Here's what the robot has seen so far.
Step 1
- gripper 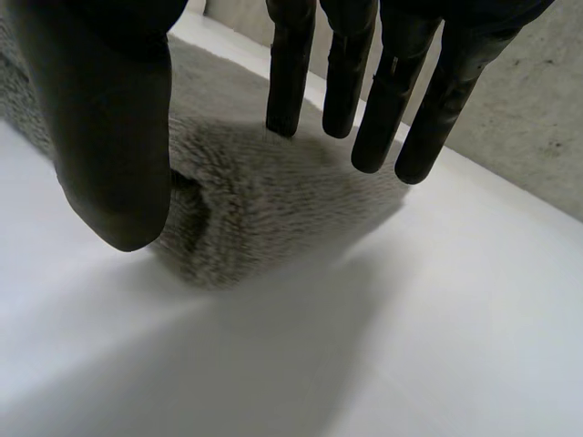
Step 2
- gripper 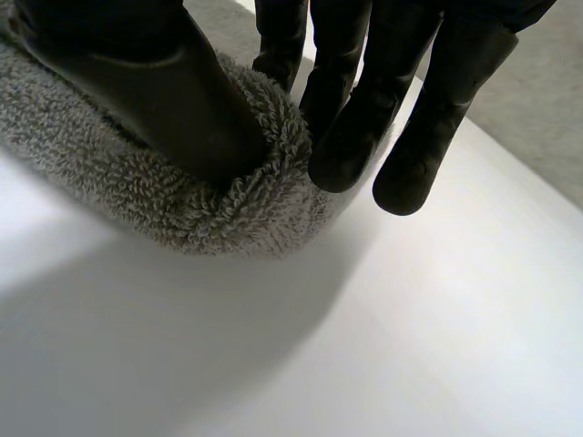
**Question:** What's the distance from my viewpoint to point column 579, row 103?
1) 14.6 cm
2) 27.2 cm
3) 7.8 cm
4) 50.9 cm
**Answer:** 4

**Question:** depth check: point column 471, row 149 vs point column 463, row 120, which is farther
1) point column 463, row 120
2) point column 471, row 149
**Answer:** 1

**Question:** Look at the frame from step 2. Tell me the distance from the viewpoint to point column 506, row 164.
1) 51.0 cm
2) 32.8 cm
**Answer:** 1

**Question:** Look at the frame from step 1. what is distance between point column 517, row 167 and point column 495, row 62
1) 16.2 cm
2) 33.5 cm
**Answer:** 1

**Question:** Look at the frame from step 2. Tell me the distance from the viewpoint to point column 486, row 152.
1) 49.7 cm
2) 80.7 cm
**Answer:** 1

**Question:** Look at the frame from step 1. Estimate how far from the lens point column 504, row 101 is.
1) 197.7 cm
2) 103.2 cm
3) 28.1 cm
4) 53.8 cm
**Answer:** 4

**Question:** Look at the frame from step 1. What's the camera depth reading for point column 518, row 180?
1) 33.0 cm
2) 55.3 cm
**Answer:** 2

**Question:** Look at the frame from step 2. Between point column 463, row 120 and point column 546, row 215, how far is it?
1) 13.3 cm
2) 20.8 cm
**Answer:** 2

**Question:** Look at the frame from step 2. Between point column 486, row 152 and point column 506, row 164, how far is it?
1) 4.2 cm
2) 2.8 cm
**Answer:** 1

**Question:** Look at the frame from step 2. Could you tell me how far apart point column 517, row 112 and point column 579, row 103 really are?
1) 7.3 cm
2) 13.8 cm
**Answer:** 1

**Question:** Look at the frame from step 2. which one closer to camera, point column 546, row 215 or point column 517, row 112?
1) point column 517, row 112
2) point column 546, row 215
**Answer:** 2

